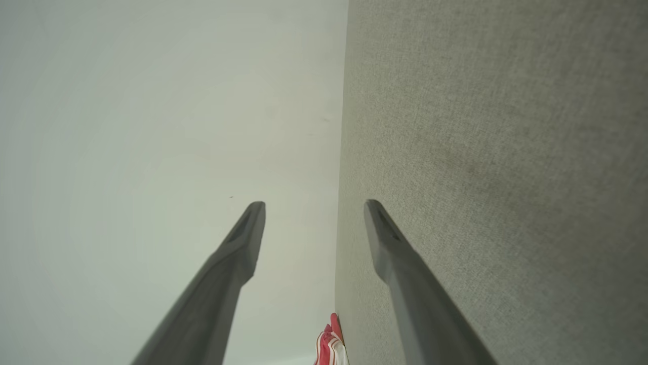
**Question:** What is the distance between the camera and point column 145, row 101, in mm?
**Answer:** ~496 mm.

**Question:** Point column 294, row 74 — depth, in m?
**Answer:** ~0.515 m.

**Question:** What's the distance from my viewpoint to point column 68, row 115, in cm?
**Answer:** ~47.4 cm.

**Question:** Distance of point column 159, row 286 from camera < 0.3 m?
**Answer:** Nope.

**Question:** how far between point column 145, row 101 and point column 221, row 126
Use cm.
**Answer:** ~15.4 cm.

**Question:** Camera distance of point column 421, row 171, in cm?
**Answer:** ~17.6 cm.

